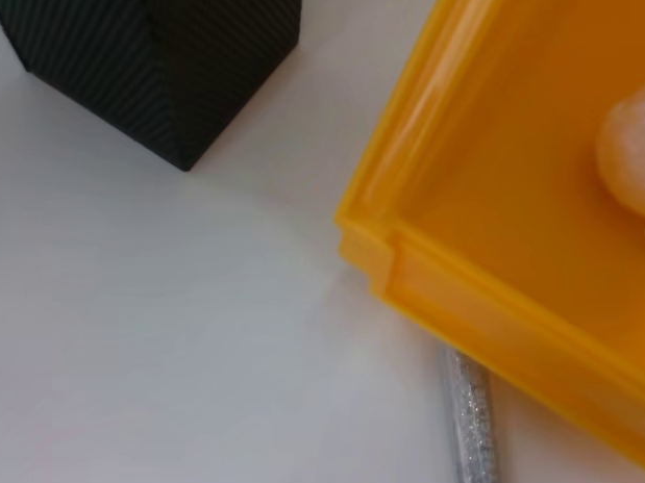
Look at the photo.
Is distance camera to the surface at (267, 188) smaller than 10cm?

no

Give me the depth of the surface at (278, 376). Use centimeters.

That's 19.7cm.

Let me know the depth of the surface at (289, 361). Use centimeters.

19.9cm, roughly.

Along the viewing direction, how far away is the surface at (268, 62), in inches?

Depth: 8.9in.

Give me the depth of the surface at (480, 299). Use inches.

I'd say 5.9in.

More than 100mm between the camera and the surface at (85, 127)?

yes

